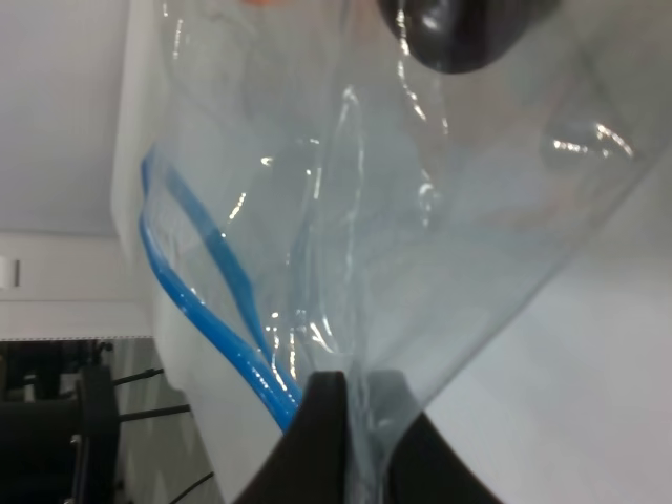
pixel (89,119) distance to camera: 35.0in.
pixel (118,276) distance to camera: 62.1in.
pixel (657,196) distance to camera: 5.8in.
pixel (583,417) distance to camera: 6.4in.
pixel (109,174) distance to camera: 36.9in.
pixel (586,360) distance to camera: 6.5in.
